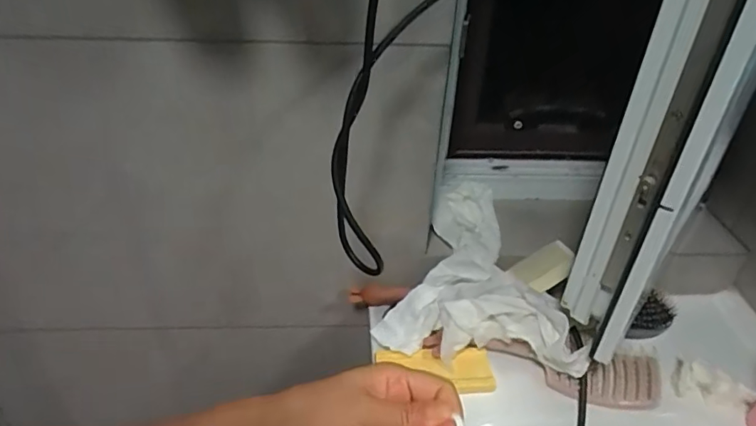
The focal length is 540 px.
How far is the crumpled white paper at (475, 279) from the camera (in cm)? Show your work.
Endpoints: (378, 344), (589, 344)
Actual size ≈ 26.5 cm
Apparent size = 589 − 378 = 211 px
Depth = focal length × actual size / apparent size = 540 × 26.5 / 211 = 67.8 cm
